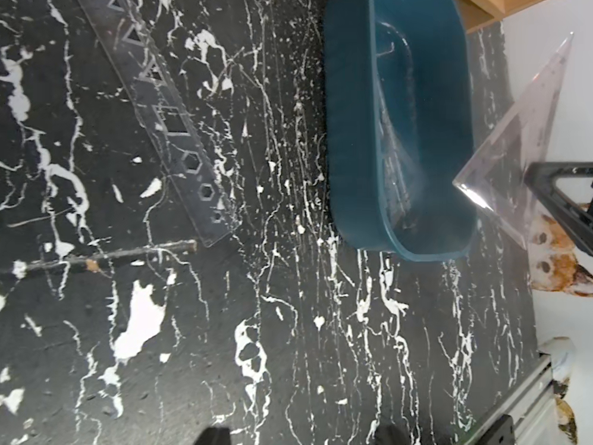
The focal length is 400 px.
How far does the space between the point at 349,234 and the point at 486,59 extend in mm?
434

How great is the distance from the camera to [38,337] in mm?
200

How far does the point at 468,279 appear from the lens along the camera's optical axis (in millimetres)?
512

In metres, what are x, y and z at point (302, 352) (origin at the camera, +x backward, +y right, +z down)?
(-0.315, 0.005, 0.096)

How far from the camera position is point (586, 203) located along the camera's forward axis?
303 mm

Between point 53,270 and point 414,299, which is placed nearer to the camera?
point 53,270

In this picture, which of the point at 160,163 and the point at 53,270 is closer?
the point at 53,270

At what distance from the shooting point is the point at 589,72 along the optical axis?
61.1 cm

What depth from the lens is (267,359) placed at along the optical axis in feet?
0.956

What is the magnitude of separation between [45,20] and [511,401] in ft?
2.170

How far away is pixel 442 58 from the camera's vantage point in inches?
16.36

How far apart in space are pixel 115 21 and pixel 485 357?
1.779 ft

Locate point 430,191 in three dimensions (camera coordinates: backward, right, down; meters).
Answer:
(-0.421, 0.143, -0.031)

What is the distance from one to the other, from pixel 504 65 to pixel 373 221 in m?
0.515

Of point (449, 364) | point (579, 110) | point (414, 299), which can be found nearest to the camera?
point (414, 299)

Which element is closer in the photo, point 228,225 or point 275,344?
point 228,225

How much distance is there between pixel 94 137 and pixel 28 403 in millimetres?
130

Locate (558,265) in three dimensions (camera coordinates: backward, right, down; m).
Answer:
(-0.670, 0.448, 0.069)

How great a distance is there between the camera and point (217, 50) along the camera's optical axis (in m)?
0.281

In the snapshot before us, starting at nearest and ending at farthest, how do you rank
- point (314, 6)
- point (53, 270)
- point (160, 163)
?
point (53, 270) < point (160, 163) < point (314, 6)

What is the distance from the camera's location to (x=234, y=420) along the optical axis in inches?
10.64

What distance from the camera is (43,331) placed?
0.662 ft
